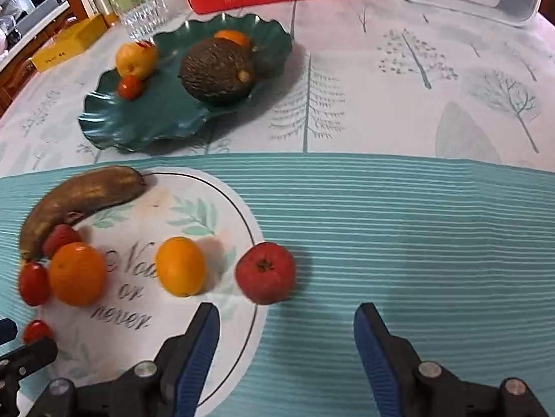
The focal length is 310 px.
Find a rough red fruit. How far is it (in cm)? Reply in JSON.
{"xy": [266, 267], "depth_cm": 15.8}
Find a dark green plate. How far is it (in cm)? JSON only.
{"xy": [166, 112], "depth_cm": 26.8}
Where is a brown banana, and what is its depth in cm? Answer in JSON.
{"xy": [90, 192], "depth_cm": 20.6}
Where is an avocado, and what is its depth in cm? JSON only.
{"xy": [216, 71], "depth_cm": 21.8}
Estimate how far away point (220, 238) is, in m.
0.201
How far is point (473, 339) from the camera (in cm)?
14.7
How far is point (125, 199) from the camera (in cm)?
22.1
